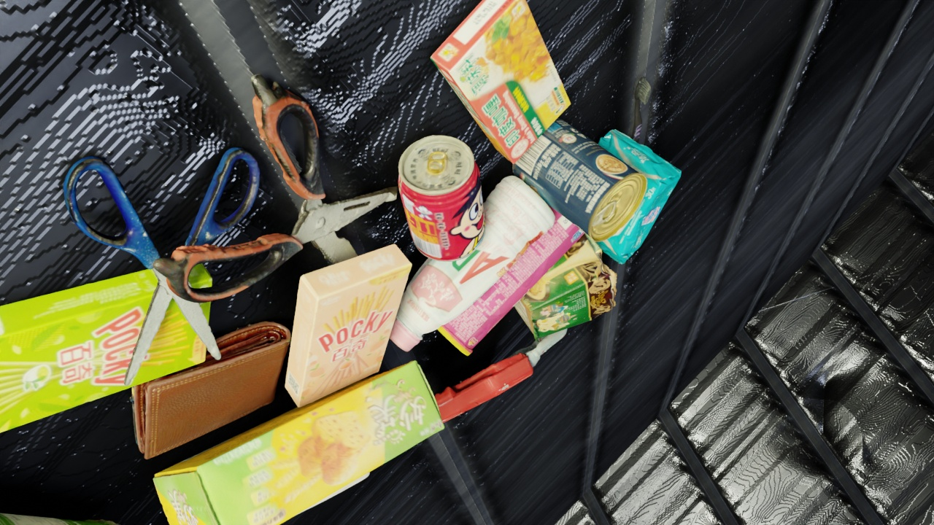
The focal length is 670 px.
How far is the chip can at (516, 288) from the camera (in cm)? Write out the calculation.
Edge pixels: (572, 223), (452, 344)
Physical size across the line of sight ≈ 18.2 cm
Apparent size = sqrt((572 - 452)^2 + (344 - 223)^2) = 170 px
Distance from the camera = focal length * physical size / apparent size = 670 * 18.2 / 170 = 71.7 cm
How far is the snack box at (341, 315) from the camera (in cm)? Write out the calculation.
Edge pixels: (395, 244), (297, 406)
Physical size across the line of sight ≈ 15.6 cm
Apparent size = sqrt((395 - 297)^2 + (406 - 244)^2) = 189 px
Distance from the camera = focal length * physical size / apparent size = 670 * 15.6 / 189 = 55.3 cm
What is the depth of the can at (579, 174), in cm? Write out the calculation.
Edge pixels: (534, 141), (631, 217)
Physical size across the line of sight ≈ 11.8 cm
Apparent size = sqrt((631 - 534)^2 + (217 - 141)^2) = 123 px
Distance from the camera = focal length * physical size / apparent size = 670 * 11.8 / 123 = 64.3 cm
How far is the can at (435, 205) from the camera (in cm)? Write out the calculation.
Edge pixels: (434, 135), (447, 260)
Physical size across the line of sight ≈ 10.5 cm
Apparent size = sqrt((447 - 434)^2 + (260 - 135)^2) = 126 px
Distance from the camera = focal length * physical size / apparent size = 670 * 10.5 / 126 = 55.8 cm
